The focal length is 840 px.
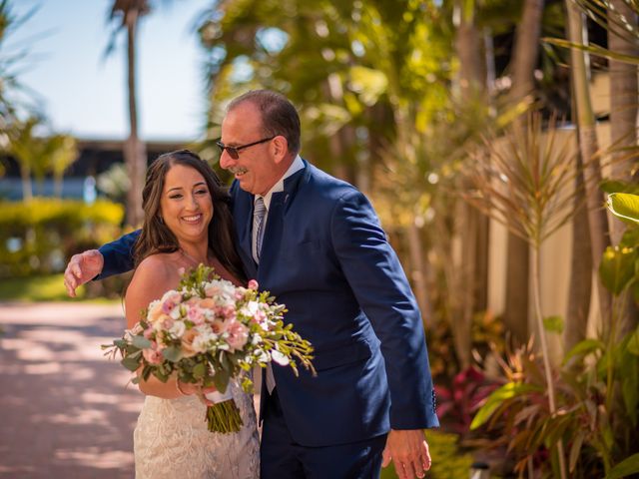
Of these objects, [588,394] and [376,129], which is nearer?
[588,394]

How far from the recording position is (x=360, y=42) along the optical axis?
7715mm

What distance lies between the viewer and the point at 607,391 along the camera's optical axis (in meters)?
3.95

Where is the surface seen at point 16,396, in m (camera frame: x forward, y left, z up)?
(8.02, 2.89, -1.50)

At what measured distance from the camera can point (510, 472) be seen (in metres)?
5.12

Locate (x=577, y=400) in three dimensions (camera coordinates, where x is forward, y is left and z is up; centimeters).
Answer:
(418, -128, -80)

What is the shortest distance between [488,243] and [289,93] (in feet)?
9.92

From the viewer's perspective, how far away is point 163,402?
304 centimetres

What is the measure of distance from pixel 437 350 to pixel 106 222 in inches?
628

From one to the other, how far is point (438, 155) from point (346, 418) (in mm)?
4117

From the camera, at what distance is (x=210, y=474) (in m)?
3.01

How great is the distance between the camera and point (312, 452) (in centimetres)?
298

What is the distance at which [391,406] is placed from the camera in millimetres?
2697

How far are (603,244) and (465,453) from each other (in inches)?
78.9

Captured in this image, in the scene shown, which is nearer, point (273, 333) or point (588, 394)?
point (273, 333)

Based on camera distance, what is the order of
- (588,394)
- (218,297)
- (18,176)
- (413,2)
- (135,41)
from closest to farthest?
(218,297)
(588,394)
(413,2)
(135,41)
(18,176)

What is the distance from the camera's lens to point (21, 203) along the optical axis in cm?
2236

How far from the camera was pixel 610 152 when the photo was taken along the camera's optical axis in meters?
3.76

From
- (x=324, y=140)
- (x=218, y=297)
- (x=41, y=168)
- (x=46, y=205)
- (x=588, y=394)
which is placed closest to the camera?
(x=218, y=297)

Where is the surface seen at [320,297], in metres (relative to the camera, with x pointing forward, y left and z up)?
(2.96, -0.01, -0.21)

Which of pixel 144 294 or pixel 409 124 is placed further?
pixel 409 124

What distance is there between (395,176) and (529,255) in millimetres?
1730

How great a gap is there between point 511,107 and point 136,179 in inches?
435
